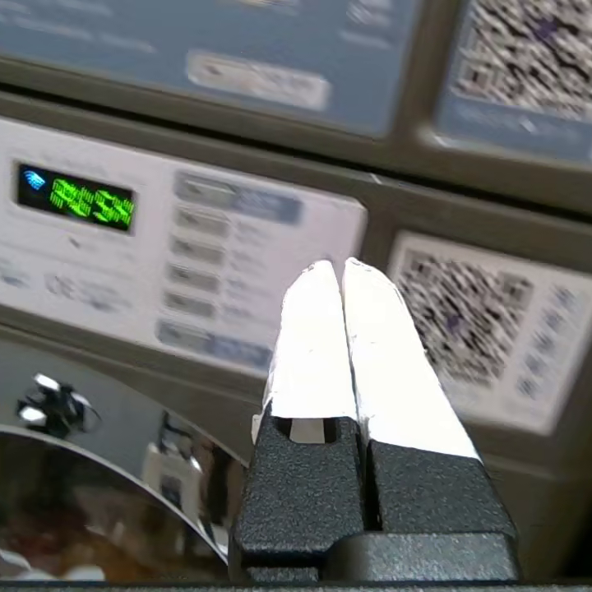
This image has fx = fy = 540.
Operator: Can you estimate how wide the display near (61, 194) actually is?
Robot: 0.023 m
